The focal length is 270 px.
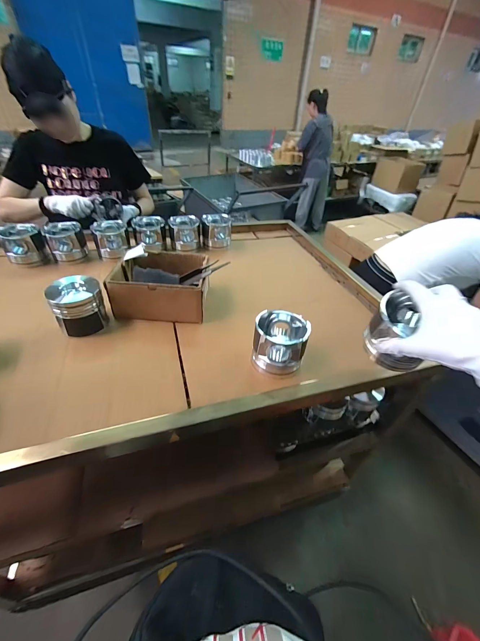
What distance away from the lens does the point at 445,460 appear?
125.2cm

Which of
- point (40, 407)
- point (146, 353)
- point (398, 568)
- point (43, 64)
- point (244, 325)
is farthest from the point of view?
point (398, 568)

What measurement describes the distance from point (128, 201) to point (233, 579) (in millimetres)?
1297

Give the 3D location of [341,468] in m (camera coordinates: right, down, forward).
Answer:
(0.321, 0.466, 0.860)

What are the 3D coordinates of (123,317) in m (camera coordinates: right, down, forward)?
(-0.260, -0.007, 0.605)

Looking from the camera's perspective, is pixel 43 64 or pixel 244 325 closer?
pixel 244 325

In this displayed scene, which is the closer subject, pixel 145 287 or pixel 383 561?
pixel 145 287

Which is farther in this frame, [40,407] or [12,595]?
[12,595]

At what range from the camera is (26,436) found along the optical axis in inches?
15.98

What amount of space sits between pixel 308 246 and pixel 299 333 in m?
0.520

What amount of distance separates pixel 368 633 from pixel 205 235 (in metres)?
1.590

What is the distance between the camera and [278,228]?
1014mm

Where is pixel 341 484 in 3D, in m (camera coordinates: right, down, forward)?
(0.332, 0.533, 0.886)

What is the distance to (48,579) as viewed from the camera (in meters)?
0.640

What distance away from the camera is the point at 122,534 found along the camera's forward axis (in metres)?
0.676

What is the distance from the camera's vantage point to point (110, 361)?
0.517 metres

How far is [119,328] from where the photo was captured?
23.02 inches

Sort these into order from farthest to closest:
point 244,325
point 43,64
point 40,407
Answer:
point 43,64 → point 244,325 → point 40,407

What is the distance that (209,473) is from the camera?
551 millimetres

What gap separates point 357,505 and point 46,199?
5.991ft

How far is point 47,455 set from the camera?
0.351 m

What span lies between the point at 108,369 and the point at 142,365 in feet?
0.196

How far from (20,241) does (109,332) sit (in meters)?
0.406
